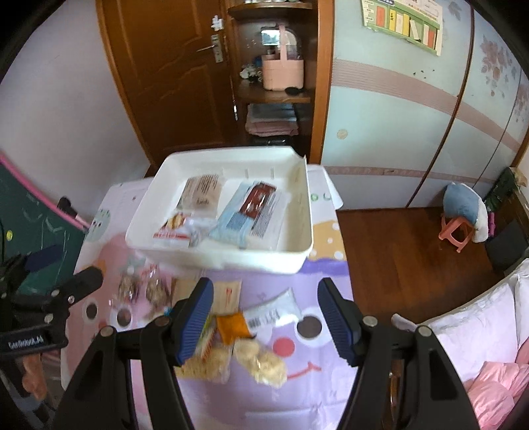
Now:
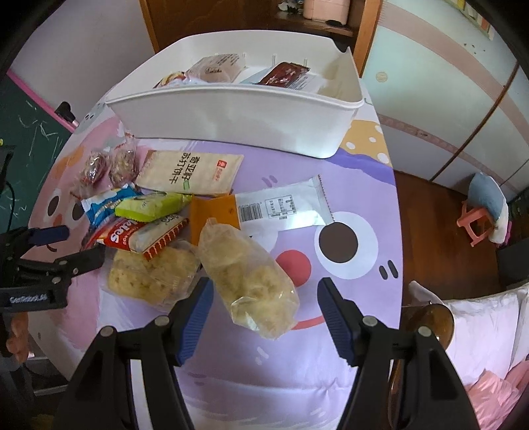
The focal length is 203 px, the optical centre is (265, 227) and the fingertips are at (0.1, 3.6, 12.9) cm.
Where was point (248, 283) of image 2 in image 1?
[261, 363]
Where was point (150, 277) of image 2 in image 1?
[205, 367]
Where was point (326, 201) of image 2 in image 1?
[297, 306]
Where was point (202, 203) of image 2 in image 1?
[224, 320]
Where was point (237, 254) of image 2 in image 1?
[252, 352]
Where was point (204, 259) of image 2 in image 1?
[237, 356]
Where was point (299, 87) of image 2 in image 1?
[269, 214]
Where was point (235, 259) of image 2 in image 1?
[252, 354]
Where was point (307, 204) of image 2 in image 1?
[286, 311]
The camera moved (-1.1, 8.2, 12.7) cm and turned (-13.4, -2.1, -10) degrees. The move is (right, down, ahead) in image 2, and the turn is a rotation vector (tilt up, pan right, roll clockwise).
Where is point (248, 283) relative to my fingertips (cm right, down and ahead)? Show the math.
Match in image 1: (261, 363)
Lens distortion: too large to triangulate
Depth ≈ 12.3 cm
Right of the camera = (x − centre x) × depth ÷ focal length = (248 − 265) × 12.3 ÷ 203 = -1.0 cm
Down from the camera = (y − centre y) × depth ÷ focal length = (283 − 227) × 12.3 ÷ 203 = 3.4 cm
From the fingertips = (right, down, depth) − fingertips = (-1.0, 3.4, 12.3) − (0.1, 3.6, 12.9) = (-1.1, -0.2, -0.6) cm
Between the fingers? yes
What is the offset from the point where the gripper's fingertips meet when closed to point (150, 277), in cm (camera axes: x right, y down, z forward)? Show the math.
Match in image 1: (205, 367)
Lens distortion: too large to triangulate
Depth ≈ 13.8 cm
Right of the camera ≈ -9.1 cm
Down from the camera ≈ 3.9 cm
From the fingertips = (right, down, depth) − fingertips = (-9.1, 3.9, 13.8) − (0.1, 3.6, 12.9) = (-9.2, 0.3, 0.9) cm
Between the fingers? no
